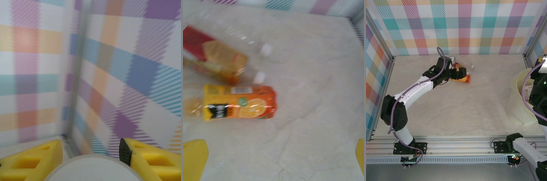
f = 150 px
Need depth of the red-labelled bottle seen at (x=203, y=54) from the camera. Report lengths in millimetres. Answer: 248
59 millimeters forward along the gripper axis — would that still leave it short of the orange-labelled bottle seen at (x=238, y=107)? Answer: yes
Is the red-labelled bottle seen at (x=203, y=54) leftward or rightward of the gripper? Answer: left
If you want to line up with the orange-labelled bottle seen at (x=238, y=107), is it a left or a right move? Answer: left
